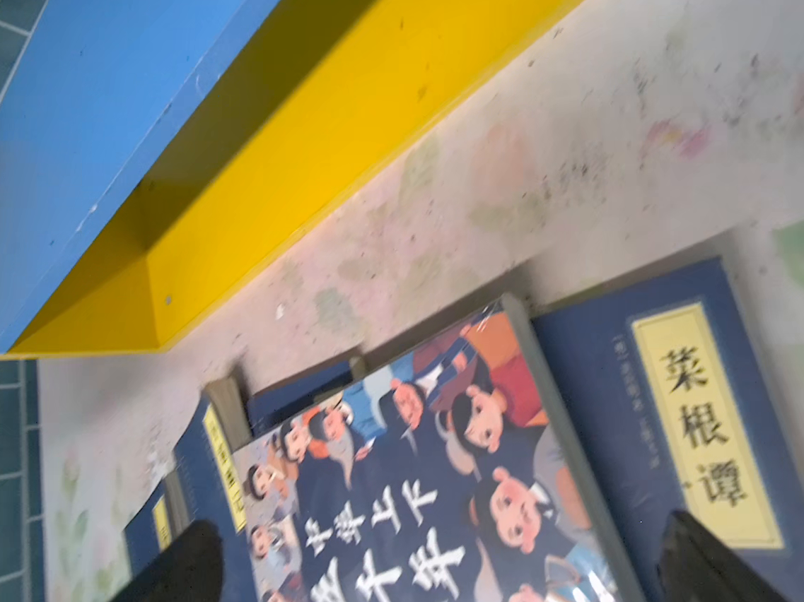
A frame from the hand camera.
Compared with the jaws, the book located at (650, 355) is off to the right.
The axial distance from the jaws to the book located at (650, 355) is 12 cm.
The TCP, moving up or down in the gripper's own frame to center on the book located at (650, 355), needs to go 4 cm down.
